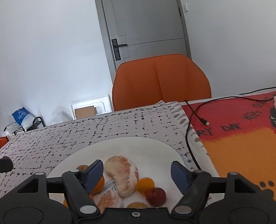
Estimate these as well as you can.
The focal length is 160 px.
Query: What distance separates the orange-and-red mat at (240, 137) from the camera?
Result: Around 281 millimetres.
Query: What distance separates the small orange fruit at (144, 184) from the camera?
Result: Around 189 millimetres.
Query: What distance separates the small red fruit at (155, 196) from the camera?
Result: Around 166 millimetres.
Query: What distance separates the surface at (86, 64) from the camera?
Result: Around 1640 millimetres.
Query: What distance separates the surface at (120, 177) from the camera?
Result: Around 214 millimetres.
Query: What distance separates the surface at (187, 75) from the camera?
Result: Around 764 millimetres.
